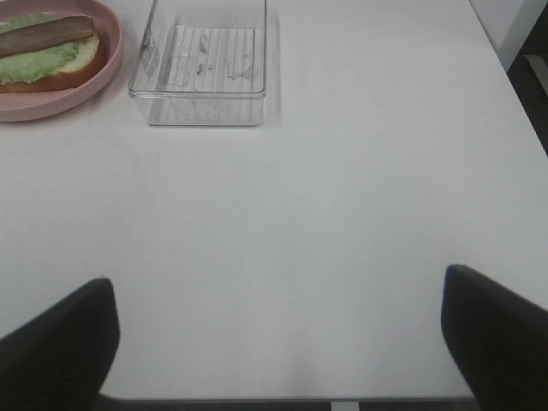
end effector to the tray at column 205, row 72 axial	16.2 inches
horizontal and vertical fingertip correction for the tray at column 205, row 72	left by 2.8 inches / up by 0.9 inches
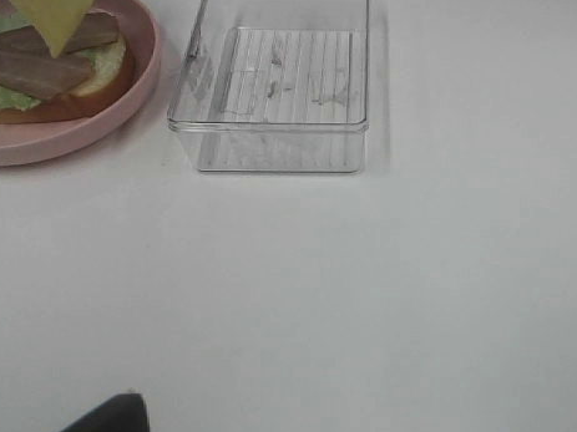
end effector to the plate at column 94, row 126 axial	13.8 inches
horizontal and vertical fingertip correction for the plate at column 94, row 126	left by 7.6 inches / up by 0.2 inches
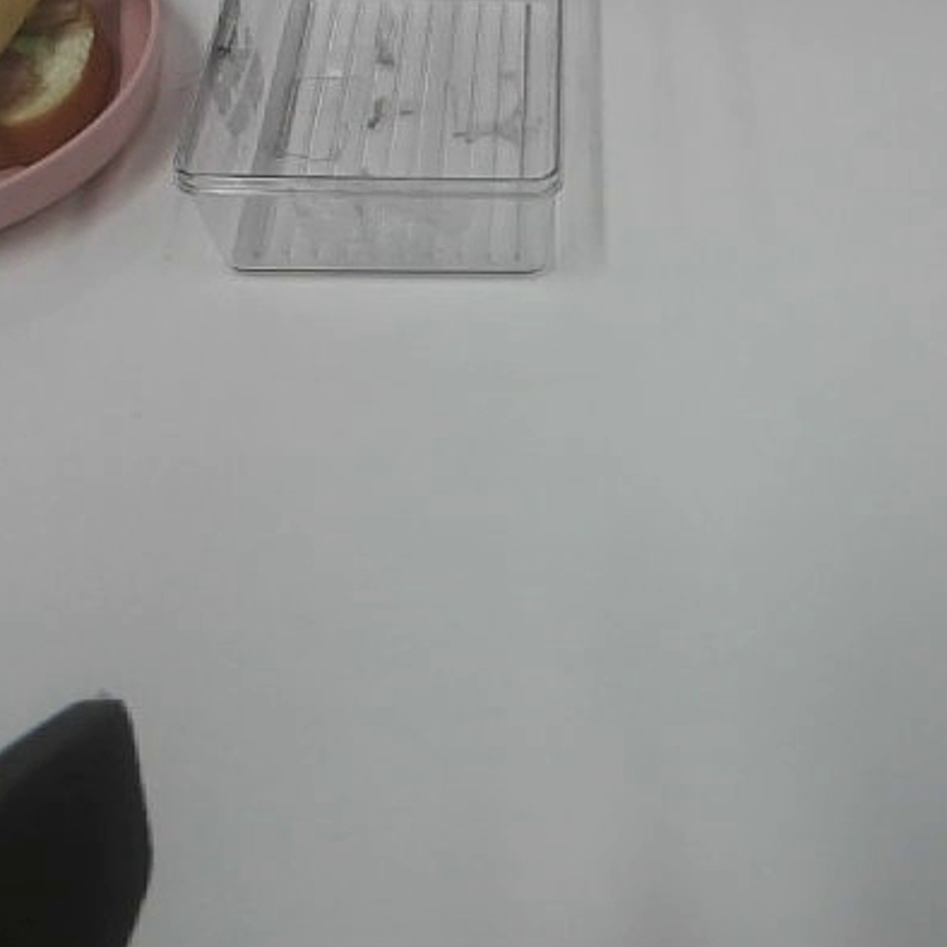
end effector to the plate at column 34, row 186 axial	13.9 inches
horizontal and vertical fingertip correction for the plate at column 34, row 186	left by 7.6 inches / up by 0.2 inches
